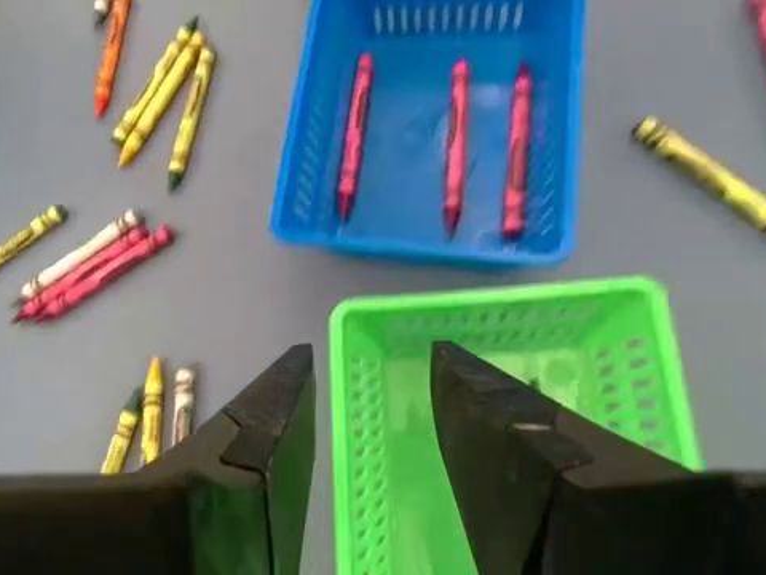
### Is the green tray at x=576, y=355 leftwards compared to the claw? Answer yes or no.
no

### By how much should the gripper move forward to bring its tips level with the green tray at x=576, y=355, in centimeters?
about 9.6 cm

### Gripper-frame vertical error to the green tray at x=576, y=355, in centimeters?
down by 4.7 cm

